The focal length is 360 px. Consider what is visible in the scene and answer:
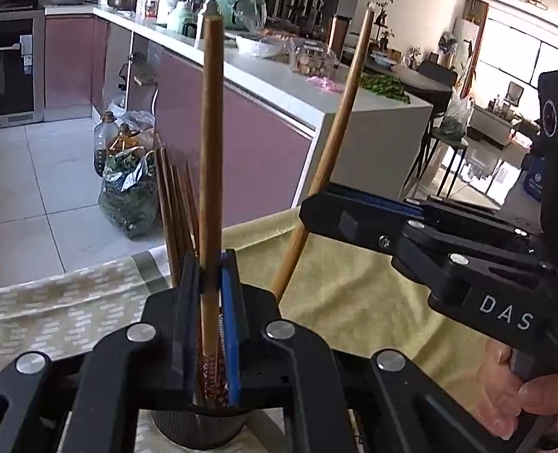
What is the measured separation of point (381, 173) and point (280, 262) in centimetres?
74.2

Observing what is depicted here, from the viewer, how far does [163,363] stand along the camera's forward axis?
0.076 m

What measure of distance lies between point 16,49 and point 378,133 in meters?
2.096

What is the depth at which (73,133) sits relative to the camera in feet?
6.443

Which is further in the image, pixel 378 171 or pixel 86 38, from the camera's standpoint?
pixel 86 38

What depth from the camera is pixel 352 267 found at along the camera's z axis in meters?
0.489

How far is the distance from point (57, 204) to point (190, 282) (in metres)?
1.670

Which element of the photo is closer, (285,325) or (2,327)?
(285,325)

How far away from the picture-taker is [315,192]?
0.160 meters

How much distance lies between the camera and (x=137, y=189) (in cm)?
132.4

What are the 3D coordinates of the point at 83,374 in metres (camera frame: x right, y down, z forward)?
(-0.039, 0.033, 0.063)

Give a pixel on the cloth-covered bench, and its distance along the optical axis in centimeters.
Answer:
(2, 335), 25.4 centimeters

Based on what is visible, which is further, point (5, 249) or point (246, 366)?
point (5, 249)

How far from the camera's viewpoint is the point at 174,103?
1243 mm

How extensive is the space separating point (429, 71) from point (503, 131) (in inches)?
89.28

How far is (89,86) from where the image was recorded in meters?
2.063

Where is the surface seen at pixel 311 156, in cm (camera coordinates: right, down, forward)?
(7.6, -15.7, 80.4)

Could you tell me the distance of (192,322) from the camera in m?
0.087
